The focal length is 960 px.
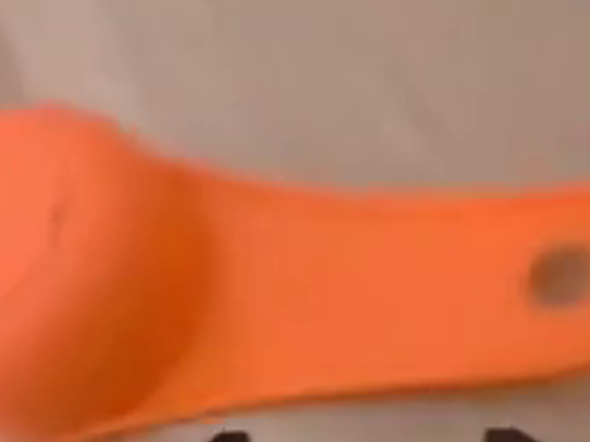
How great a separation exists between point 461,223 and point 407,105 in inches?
1.24

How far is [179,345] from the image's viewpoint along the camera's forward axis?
0.162 m

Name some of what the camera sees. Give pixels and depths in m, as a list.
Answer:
- handle (422, 295): 0.158 m

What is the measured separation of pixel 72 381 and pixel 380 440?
51 mm

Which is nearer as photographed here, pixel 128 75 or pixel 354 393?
pixel 354 393

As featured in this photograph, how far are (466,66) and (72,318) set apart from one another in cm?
8.7

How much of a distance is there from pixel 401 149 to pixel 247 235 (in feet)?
0.109

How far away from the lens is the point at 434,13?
0.189 meters

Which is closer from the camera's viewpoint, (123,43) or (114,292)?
(114,292)

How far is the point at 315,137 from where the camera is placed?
185mm

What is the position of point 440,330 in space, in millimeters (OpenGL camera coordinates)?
(23, -18, -155)

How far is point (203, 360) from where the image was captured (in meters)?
0.164

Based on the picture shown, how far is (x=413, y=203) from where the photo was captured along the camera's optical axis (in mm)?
166

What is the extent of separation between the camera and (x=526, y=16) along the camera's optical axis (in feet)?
0.601

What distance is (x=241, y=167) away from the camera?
188 millimetres

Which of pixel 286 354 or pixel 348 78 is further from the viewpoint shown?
pixel 348 78

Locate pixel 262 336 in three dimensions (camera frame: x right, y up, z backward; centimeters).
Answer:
(-0.6, -2.0, -16.3)

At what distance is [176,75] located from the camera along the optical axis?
20.1cm
